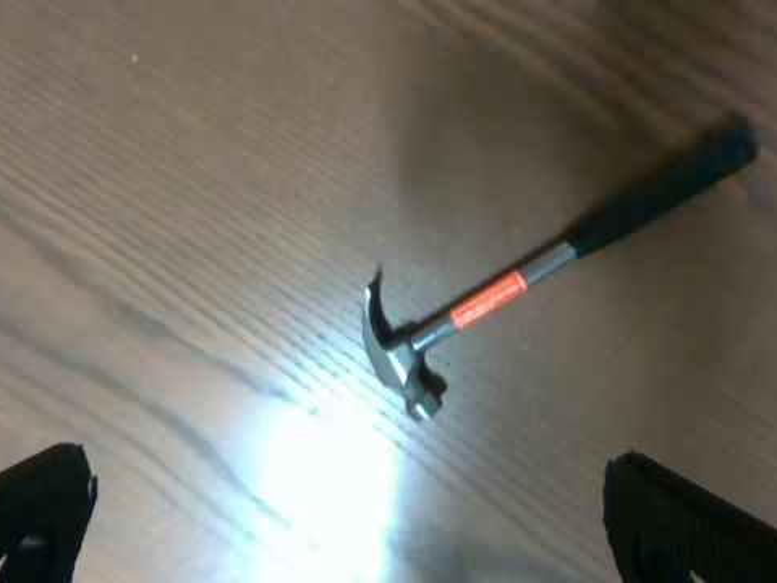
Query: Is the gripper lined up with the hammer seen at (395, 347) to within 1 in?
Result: no
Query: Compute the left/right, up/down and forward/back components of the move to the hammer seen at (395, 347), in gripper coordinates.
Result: right 0.8 in, down 2.2 in, forward 5.3 in
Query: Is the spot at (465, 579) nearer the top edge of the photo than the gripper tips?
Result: no
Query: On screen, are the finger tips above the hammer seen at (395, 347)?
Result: no
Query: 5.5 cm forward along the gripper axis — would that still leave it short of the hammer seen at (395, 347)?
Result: yes
